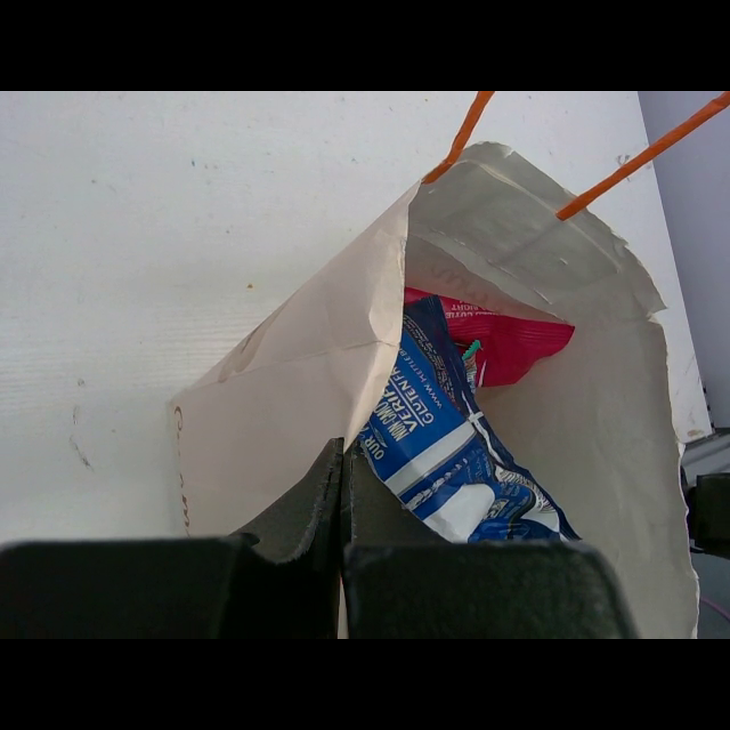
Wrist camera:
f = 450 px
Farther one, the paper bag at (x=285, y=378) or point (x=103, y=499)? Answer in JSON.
{"estimate": "point (x=103, y=499)"}

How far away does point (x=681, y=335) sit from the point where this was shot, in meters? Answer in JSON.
{"estimate_m": 0.705}

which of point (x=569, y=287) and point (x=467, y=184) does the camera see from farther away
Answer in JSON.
{"estimate": "point (x=569, y=287)"}

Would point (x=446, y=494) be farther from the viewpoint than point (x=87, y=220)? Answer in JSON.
{"estimate": false}

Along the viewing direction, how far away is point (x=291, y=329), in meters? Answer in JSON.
{"estimate_m": 0.168}

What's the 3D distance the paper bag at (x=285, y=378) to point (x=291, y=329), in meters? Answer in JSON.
{"estimate_m": 0.019}

